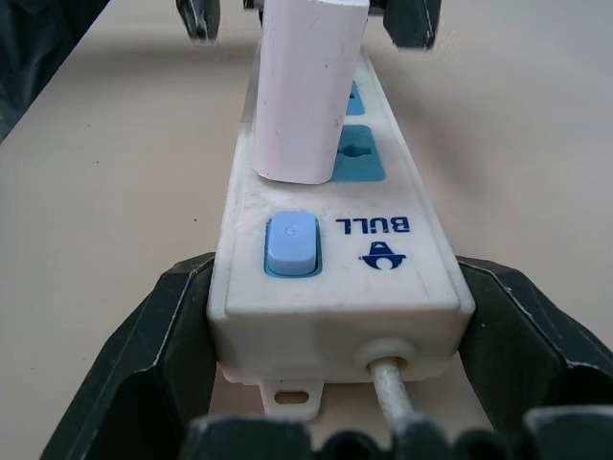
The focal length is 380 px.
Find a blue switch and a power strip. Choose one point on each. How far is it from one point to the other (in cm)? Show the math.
Blue switch: at (292, 229), depth ≈ 8.5 cm
Power strip: at (386, 294), depth ≈ 7.7 cm
Difference in the image plane ≈ 2.3 cm
Depth difference = 8.5 − 7.7 = 0.8 cm
Straight-line distance = √(difference in the image plane² + depth difference²) = √(2.3² + 0.8²) = 2.4 cm
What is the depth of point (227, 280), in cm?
7.9
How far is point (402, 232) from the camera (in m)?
0.090
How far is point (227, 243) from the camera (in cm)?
8.8
